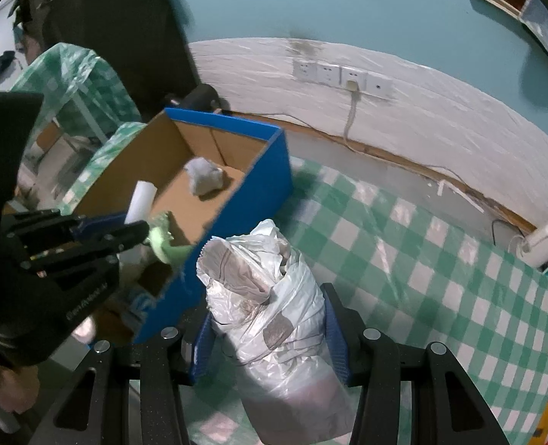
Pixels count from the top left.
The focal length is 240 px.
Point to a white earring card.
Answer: white earring card not found
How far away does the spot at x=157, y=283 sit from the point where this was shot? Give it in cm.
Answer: ~29.4 centimetres
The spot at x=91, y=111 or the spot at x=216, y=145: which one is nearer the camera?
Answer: the spot at x=216, y=145
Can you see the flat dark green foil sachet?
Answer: nope
